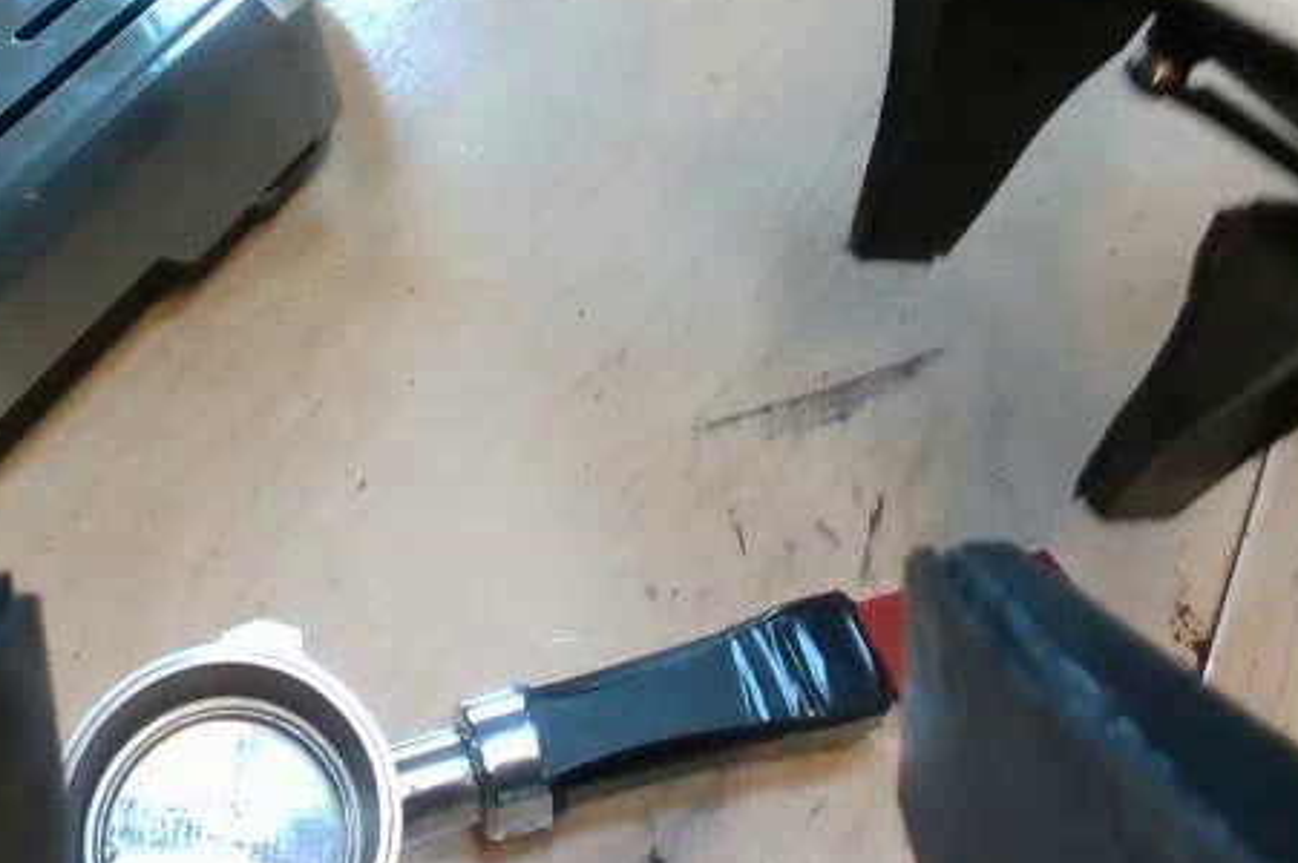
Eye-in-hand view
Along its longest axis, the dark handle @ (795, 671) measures 66 millimetres.
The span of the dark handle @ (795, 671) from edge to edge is 21 millimetres.
